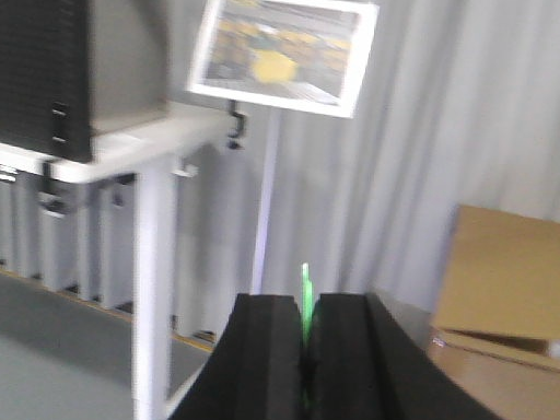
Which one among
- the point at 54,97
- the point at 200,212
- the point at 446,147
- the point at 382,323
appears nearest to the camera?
the point at 382,323

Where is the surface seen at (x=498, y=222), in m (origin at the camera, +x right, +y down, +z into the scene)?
(0.541, 0.032, 1.318)

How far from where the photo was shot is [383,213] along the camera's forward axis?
1.484 meters

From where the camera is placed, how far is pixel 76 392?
1.602 meters

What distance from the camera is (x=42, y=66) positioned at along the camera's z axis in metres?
0.871

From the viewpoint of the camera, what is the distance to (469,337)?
2.822 feet

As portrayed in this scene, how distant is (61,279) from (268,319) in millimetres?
2062

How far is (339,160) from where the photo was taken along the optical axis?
56.01 inches

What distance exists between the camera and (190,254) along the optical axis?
1.725 meters

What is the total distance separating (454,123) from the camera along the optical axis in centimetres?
134.7

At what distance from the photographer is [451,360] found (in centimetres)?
87.2

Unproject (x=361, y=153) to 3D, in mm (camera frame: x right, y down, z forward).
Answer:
(216, -149, 1414)

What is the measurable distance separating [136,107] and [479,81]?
81.2 cm

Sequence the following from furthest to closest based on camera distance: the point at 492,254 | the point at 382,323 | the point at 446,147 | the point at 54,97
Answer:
the point at 446,147 > the point at 492,254 > the point at 54,97 > the point at 382,323

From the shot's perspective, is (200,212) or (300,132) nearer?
(300,132)

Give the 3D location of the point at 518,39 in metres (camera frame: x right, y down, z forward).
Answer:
(0.561, -0.400, 1.235)

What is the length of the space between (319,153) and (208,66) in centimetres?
57.2

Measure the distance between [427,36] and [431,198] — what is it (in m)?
0.428

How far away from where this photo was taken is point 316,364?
0.326 ft

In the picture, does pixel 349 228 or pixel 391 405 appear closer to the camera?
pixel 391 405

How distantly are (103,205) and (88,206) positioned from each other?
0.250 ft

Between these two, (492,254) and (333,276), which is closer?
(492,254)

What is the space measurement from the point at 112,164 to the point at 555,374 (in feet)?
2.561
